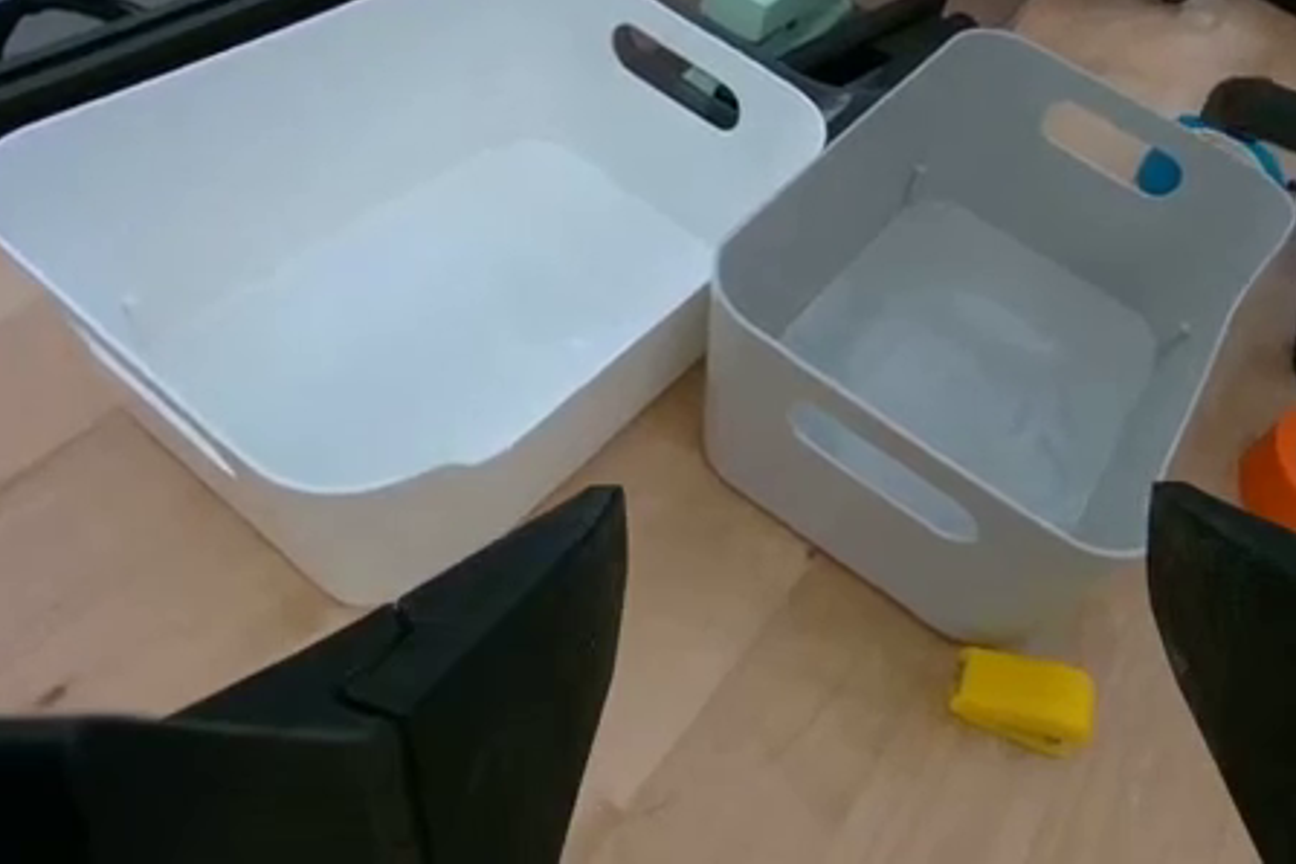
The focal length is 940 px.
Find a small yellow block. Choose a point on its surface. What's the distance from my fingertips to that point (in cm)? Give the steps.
Where the fingertips would meet: at (880, 516), depth: about 11.0 cm
Small yellow block: at (1022, 694), depth: about 25.9 cm
Ahead = object depth - fingertip depth = 25.9 - 11.0 = 14.9 cm
Right of the fingertips: about 5.3 cm
Down from the fingertips: about 7.6 cm
Distance = sqrt(ahead^2 + right^2 + down^2) = sqrt(14.9^2 + 5.3^2 + 7.6^2) = 17.5 cm
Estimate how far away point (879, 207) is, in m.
0.369
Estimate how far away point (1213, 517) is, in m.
0.093
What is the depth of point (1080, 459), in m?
0.338
